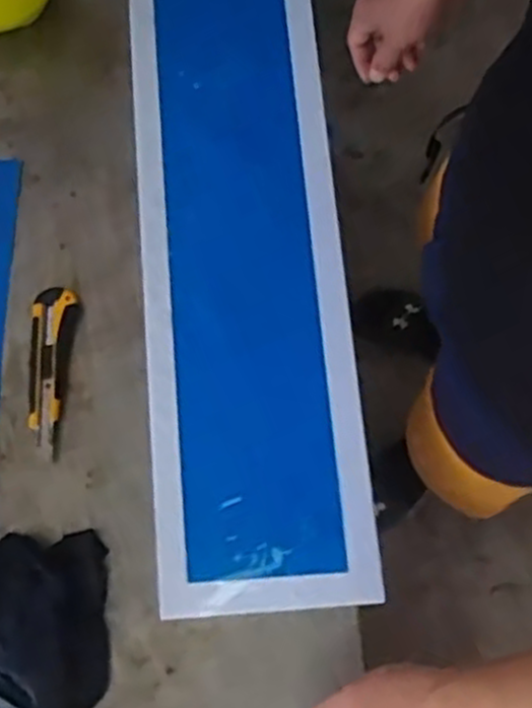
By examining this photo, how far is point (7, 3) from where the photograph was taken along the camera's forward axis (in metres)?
0.80

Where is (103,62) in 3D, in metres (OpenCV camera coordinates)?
(-0.187, -0.335, 0.904)

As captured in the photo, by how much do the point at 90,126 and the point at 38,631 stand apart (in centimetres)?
51.2

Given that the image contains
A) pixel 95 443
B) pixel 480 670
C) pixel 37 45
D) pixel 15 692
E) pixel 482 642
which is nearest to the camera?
pixel 480 670

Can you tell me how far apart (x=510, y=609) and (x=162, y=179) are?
3.285 feet

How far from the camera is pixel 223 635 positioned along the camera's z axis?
2.429ft

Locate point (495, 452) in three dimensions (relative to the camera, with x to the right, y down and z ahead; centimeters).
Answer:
(20.6, 8.7, 75.0)

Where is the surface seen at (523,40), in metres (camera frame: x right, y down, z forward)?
(0.163, -0.200, 0.509)

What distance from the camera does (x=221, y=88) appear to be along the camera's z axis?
0.85 m

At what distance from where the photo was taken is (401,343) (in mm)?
1494

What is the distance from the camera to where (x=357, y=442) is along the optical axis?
78.5 centimetres

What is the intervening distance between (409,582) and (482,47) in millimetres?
1015

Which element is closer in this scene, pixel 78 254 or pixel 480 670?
pixel 480 670

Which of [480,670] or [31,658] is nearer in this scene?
[480,670]

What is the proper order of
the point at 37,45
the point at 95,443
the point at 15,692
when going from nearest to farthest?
the point at 15,692, the point at 95,443, the point at 37,45

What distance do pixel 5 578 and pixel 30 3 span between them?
0.57 meters

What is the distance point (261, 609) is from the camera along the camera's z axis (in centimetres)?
74.0

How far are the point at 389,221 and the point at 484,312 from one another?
3.439ft

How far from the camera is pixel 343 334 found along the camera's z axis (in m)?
0.81

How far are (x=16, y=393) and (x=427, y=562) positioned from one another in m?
0.89

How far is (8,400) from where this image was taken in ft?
2.59

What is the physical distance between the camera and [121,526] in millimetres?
763

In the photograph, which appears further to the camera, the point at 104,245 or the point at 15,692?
the point at 104,245
